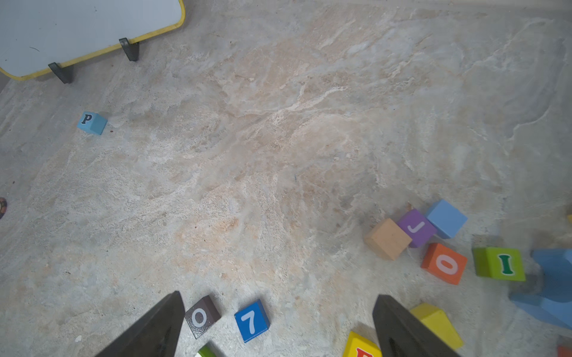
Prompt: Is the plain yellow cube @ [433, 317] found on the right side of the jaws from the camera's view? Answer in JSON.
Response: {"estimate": true}

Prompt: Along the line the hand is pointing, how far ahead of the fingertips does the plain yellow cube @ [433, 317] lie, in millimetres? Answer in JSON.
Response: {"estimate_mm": 57}

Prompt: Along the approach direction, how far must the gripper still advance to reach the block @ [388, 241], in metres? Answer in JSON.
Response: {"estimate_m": 0.104}

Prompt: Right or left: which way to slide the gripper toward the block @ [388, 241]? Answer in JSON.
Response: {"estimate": "right"}

